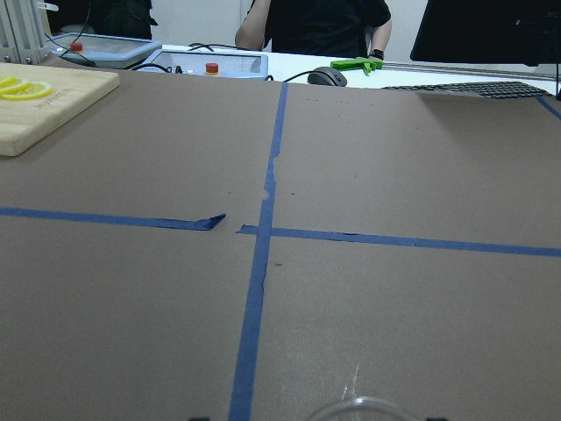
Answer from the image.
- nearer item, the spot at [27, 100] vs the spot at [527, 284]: The spot at [527, 284].
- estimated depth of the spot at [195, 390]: 7.7 inches.
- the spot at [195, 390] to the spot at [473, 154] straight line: 15.5 inches.
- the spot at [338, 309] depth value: 9.6 inches.
